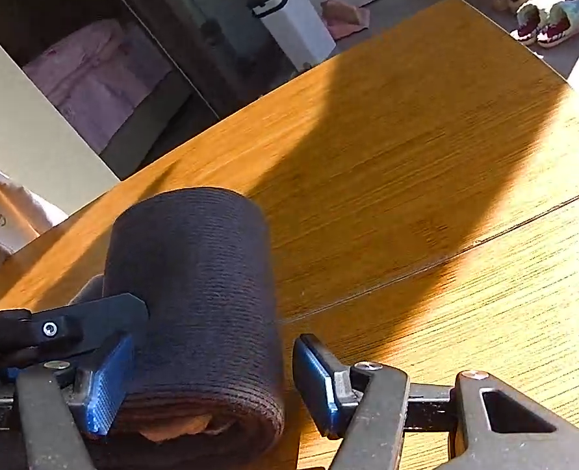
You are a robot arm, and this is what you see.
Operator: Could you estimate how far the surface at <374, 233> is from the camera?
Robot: 21.4 centimeters
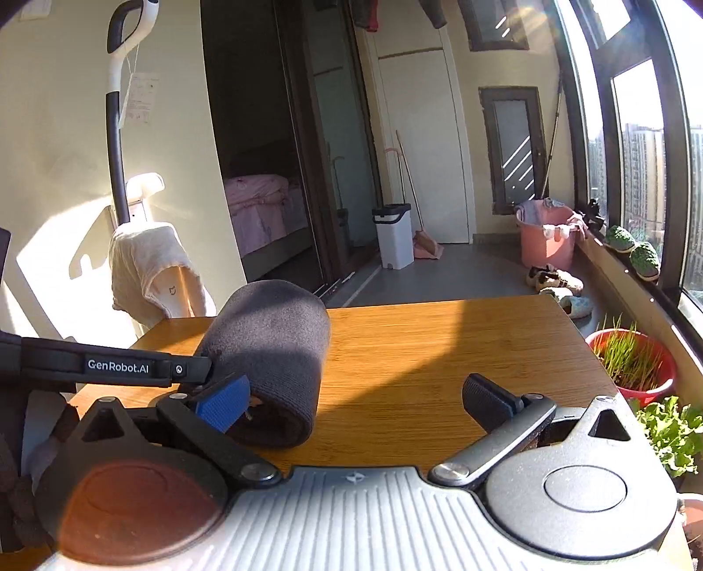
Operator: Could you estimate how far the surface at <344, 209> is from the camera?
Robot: 227.6 centimeters
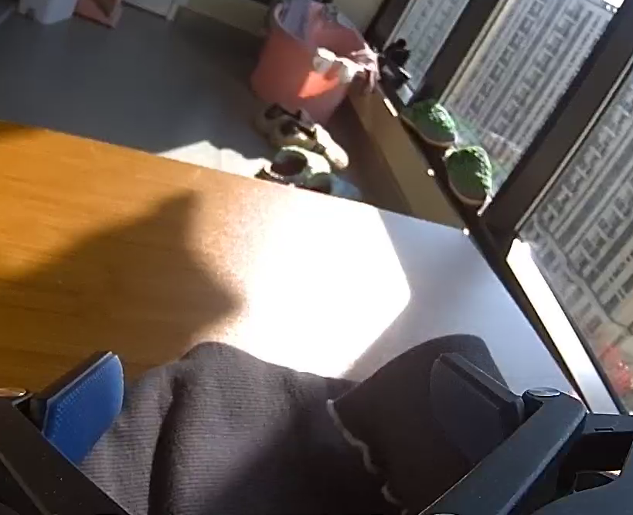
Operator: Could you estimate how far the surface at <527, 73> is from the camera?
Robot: 162.4 centimeters
